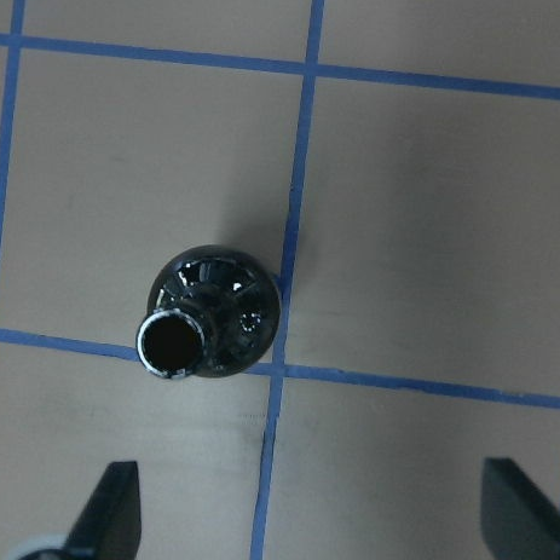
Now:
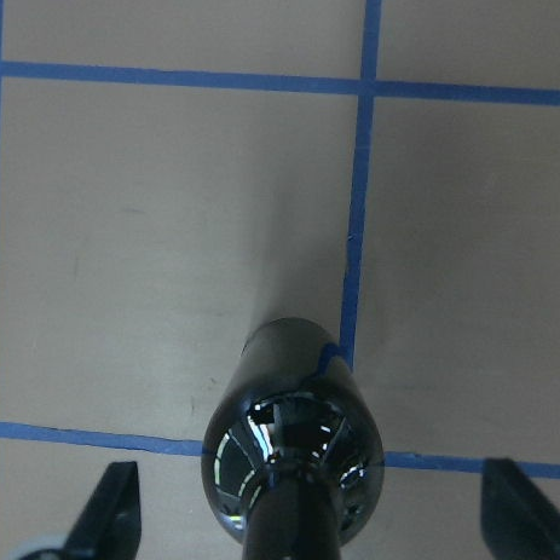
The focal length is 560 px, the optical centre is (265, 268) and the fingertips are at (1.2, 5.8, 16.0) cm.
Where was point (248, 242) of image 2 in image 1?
[210, 188]
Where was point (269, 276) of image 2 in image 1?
[225, 217]
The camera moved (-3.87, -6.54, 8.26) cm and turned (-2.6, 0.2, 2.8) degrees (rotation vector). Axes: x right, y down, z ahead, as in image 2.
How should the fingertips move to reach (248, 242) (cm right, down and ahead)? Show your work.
Same point in image 1: (210, 188)
Lens distortion: small
Corrected for the turn = (210, 188) rotated by (2.6, -0.2, -2.8) degrees = (203, 165)
Parallax in y = 165 − 242 = -77 px
Pixels from centre = 165 − 268 = -103 px
Depth = (focal length × move down − pixels from centre × move ahead) / parallax = (560 × (-6.54) − (-103) × 8.26) / (-77) = (-3662.4 − (-850.78)) / (-77) = -2811.62 / (-77) = 36.5 cm
Right of the camera = (x − centre x) × depth / focal length = (248 − 265) × 36.5 / 560 = -1.1 cm
Down from the camera = (y − centre y) × depth / focal length = (242 − 268) × 36.5 / 560 = -1.7 cm
From the fingertips = (right, down, depth) − fingertips = (-1.1, -1.7, 36.5) − (1.2, 5.8, 16.0) = (-2.3, -7.5, 20.5) cm
Between the fingers? no
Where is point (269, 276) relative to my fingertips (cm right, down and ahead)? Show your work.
Same point in image 1: (225, 217)
Lens distortion: small
Corrected for the turn = (225, 217) rotated by (2.6, -0.2, -2.8) degrees = (220, 193)
Parallax in y = 193 − 276 = -83 px
Pixels from centre = 193 − 268 = -75 px
Depth = (focal length × move down − pixels from centre × move ahead) / parallax = (560 × (-6.54) − (-75) × 8.26) / (-83) = (-3662.4 − (-619.5)) / (-83) = -3042.9 / (-83) = 36.7 cm
Right of the camera = (x − centre x) × depth / focal length = (269 − 265) × 36.7 / 560 = 0.3 cm
Down from the camera = (y − centre y) × depth / focal length = (276 − 268) × 36.7 / 560 = 0.5 cm
From the fingertips = (right, down, depth) − fingertips = (0.3, 0.5, 36.7) − (1.2, 5.8, 16.0) = (-0.9, -5.3, 20.7) cm
Between the fingers? no
